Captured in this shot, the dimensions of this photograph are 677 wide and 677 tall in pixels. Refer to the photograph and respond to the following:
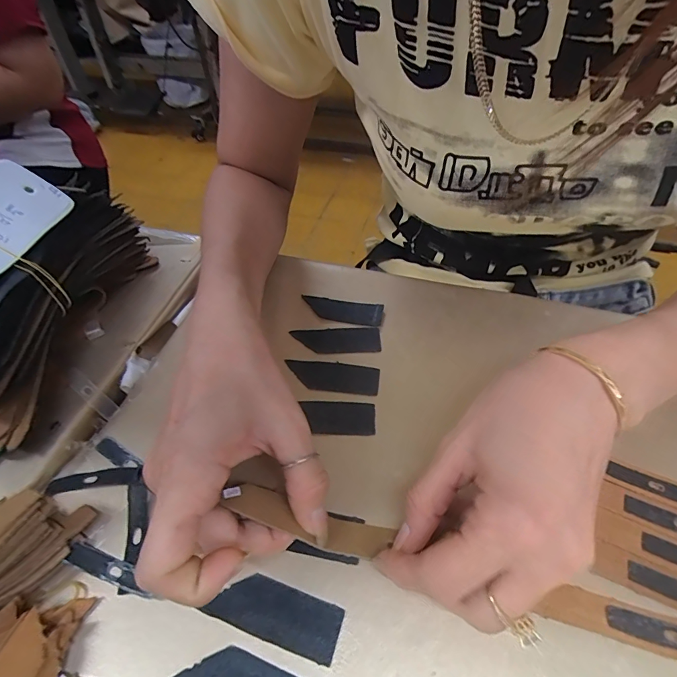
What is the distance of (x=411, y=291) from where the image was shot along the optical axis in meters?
0.337

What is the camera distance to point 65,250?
286 mm

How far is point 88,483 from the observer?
9.25 inches

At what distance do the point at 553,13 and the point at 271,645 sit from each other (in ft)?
0.977

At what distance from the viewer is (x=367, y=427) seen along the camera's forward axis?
25.6 cm

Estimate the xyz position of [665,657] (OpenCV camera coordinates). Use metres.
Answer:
(0.140, 0.137, 0.176)

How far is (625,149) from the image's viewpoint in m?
0.207

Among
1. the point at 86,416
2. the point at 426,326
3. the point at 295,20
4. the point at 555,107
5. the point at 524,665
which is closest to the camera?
the point at 524,665

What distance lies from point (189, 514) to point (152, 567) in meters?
0.021

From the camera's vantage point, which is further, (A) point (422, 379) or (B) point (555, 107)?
(A) point (422, 379)

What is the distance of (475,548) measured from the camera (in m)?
0.149

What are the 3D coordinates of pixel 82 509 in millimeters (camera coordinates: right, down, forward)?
(-139, 93, 223)

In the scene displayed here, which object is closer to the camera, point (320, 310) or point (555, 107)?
point (555, 107)

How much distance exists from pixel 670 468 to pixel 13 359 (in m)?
0.378

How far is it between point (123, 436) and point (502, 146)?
277mm

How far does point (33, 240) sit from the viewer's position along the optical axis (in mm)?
267

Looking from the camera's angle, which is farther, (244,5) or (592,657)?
(244,5)

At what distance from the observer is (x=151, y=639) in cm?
18.6

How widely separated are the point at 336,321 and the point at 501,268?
14.8 centimetres

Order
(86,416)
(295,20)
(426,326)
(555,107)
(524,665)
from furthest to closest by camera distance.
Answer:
(426,326) > (86,416) > (295,20) > (555,107) > (524,665)

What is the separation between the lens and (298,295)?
336 millimetres

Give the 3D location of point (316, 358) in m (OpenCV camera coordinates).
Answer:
(-0.016, 0.015, 0.292)

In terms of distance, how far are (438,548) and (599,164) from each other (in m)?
0.207
